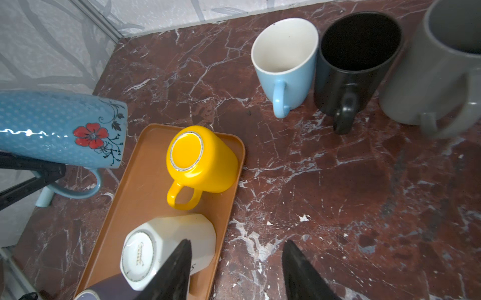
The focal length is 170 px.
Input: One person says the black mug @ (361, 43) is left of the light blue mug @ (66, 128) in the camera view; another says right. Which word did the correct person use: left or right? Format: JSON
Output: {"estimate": "right"}
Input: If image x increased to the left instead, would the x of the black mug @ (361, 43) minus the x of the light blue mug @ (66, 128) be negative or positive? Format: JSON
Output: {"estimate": "negative"}
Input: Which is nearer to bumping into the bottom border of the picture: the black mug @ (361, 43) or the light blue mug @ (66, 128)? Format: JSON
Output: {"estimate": "the light blue mug"}
